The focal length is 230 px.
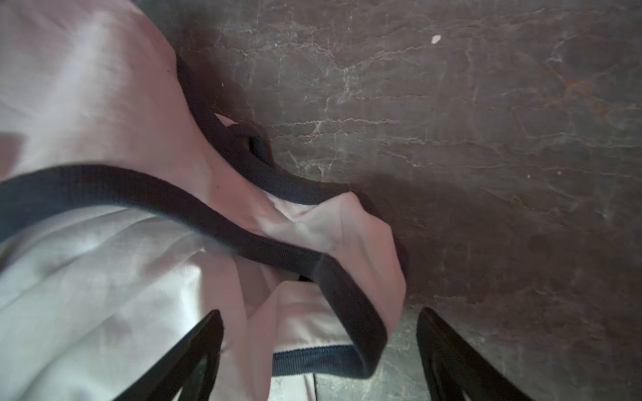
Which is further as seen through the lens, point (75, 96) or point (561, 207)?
point (561, 207)

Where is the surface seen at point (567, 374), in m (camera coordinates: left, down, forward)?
(-0.150, 0.101, 0.135)

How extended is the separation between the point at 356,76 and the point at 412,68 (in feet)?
0.135

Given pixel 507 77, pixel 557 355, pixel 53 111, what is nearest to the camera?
pixel 53 111

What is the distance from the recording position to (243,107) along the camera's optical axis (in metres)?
0.183

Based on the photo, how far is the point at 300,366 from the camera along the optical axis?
13.1 cm

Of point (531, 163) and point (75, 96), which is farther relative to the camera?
point (531, 163)

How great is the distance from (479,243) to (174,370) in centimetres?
17.2

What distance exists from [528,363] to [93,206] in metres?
0.243

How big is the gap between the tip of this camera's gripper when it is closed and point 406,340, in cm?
8.9

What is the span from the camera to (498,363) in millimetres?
140

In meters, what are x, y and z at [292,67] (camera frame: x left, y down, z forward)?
(0.019, -0.096, 0.181)

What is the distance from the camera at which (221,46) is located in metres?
0.192

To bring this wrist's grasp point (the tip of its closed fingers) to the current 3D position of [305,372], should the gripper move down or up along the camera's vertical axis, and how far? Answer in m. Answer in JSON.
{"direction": "down", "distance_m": 0.046}

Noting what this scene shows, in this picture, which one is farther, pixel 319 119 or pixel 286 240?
pixel 319 119

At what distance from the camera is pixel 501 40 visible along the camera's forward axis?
0.532 ft

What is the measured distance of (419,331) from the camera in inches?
3.67

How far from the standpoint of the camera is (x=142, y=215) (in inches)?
4.16

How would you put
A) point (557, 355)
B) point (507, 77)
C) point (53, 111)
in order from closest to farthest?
point (53, 111) < point (557, 355) < point (507, 77)

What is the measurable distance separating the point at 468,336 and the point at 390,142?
13.0cm

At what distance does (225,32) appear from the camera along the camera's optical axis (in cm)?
19.3

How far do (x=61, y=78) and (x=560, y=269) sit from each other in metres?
0.284

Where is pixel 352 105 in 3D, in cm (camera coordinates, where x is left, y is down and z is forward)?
(-2.7, -6.4, 17.1)

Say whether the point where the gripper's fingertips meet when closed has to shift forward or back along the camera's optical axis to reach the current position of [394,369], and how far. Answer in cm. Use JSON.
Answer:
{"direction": "forward", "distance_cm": 5.2}

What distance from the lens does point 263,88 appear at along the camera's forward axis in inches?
7.18

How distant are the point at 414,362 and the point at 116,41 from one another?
0.238 m

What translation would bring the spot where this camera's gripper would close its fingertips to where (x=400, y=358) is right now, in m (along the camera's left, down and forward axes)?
(-0.056, 0.049, 0.053)
